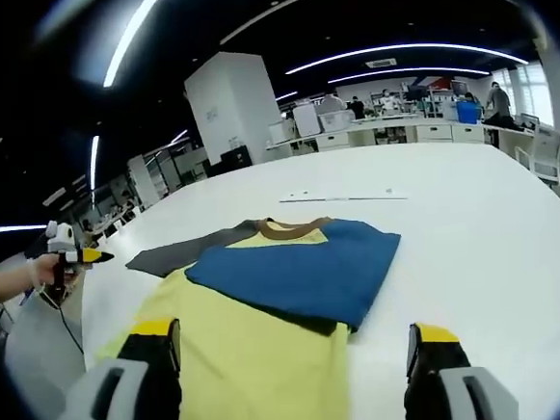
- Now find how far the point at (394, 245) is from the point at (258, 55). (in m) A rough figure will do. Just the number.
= 3.92
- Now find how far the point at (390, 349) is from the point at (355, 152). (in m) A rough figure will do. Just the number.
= 0.81
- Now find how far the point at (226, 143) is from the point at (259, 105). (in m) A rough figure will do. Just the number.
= 0.79
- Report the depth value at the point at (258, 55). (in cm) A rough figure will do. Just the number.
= 286
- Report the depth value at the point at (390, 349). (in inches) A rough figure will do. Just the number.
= 4
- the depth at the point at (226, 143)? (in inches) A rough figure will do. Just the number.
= 111
